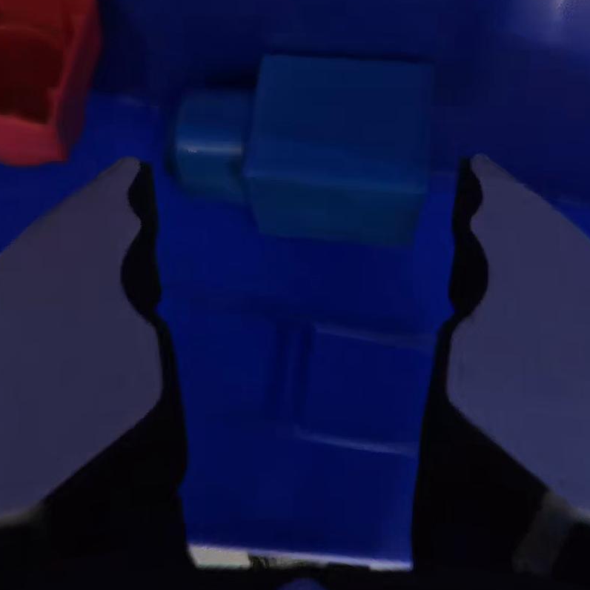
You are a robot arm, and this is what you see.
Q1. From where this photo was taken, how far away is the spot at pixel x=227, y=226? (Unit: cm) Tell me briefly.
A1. Roughly 15.0 centimeters from the viewpoint.

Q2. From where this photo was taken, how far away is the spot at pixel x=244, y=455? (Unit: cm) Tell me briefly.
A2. Roughly 14.4 centimeters from the viewpoint.

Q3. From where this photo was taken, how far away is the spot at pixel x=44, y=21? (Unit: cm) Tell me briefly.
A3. Roughly 11.7 centimeters from the viewpoint.

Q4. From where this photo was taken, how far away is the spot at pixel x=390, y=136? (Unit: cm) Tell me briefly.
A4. Roughly 11.5 centimeters from the viewpoint.

